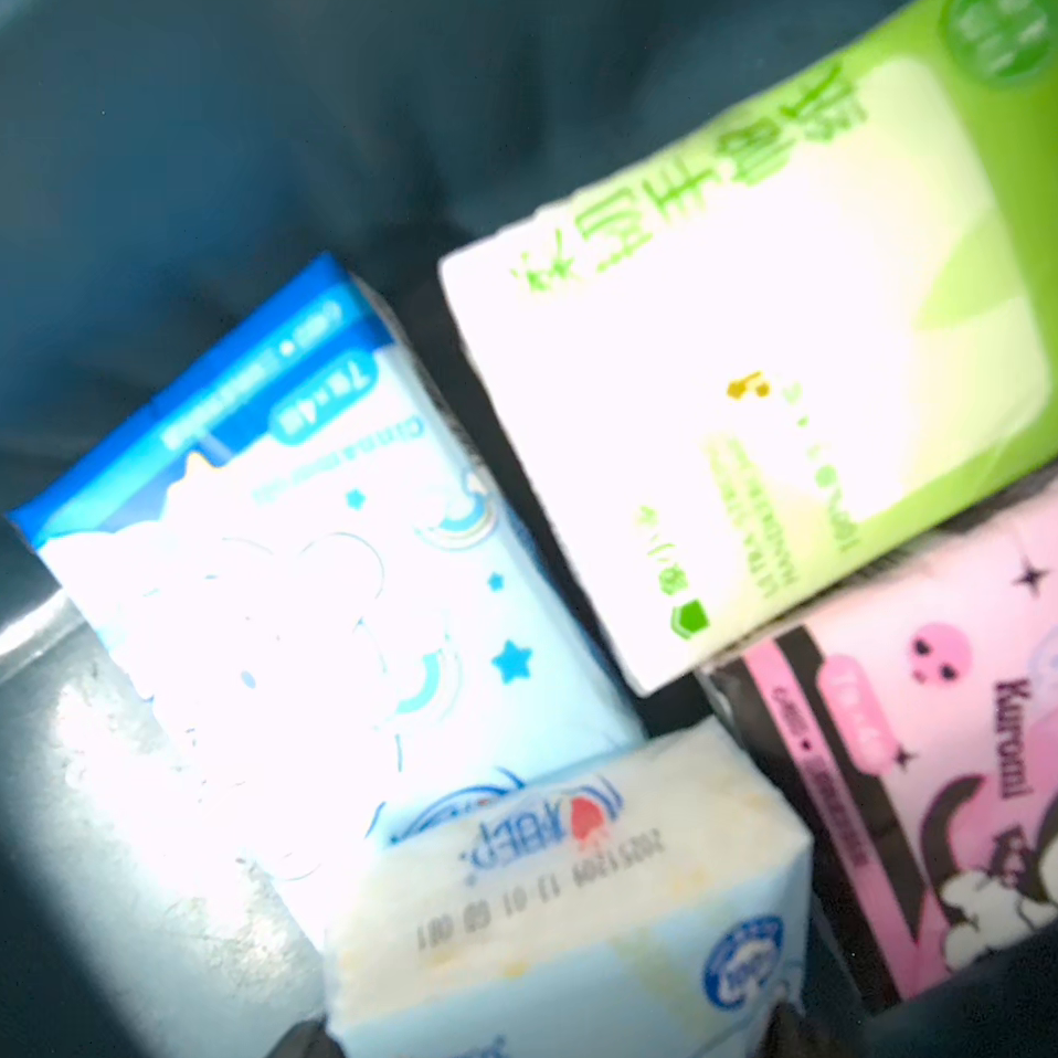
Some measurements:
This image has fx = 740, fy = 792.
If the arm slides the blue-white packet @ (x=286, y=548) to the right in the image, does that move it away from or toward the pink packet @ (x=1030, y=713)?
toward
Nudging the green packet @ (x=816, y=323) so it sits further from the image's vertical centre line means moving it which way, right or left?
right
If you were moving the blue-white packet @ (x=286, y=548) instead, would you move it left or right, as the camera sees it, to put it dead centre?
right
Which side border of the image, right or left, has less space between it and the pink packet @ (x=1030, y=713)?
right
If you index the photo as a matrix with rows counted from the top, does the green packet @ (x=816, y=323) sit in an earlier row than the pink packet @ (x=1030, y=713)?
yes
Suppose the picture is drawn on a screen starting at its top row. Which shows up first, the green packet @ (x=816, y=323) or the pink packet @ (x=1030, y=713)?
the green packet
